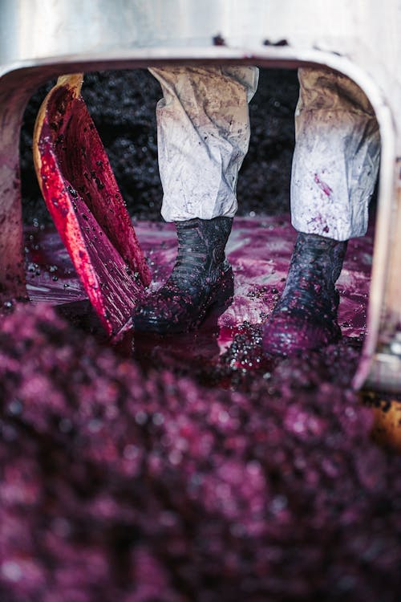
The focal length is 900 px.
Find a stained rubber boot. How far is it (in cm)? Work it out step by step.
Pixel: (307, 298)
Opposite edges: (289, 353), (326, 239)
Size in pixels = sqrt((326 - 289)^2 + (353 - 239)^2) = 120 px
Real size ≈ 17.7 cm
Distance from the camera = focal length * real size / size in pixels = 900 * 17.7 / 120 = 132.8 cm
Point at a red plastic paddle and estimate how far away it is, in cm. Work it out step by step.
Pixel: (89, 204)
Opposite edges: (53, 88), (125, 329)
Size in pixels = sqrt((125 - 53)^2 + (329 - 88)^2) = 252 px
Real size ≈ 39.4 cm
Distance from the camera = focal length * real size / size in pixels = 900 * 39.4 / 252 = 140.7 cm
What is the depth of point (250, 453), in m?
0.94
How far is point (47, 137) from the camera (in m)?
1.35
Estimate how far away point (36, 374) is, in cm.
96.9
